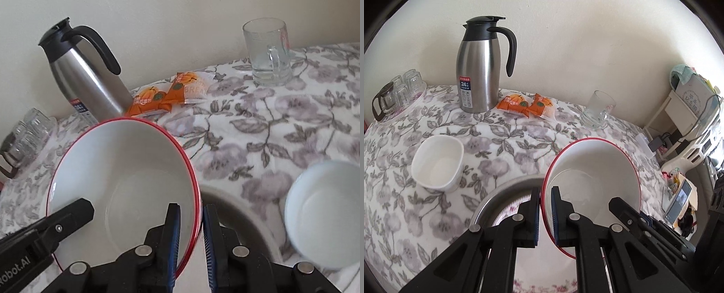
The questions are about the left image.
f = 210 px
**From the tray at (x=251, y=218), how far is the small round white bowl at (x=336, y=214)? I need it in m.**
It's about 0.105 metres.

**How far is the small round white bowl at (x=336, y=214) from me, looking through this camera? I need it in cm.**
Roughly 17.9 centimetres from the viewpoint.

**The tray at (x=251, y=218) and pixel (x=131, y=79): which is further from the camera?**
Pixel (x=131, y=79).

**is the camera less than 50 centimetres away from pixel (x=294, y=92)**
Yes

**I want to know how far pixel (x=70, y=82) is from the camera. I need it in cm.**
Somewhere near 39.1 centimetres.

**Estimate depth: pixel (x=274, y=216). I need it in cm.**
It's 23.0 centimetres away.

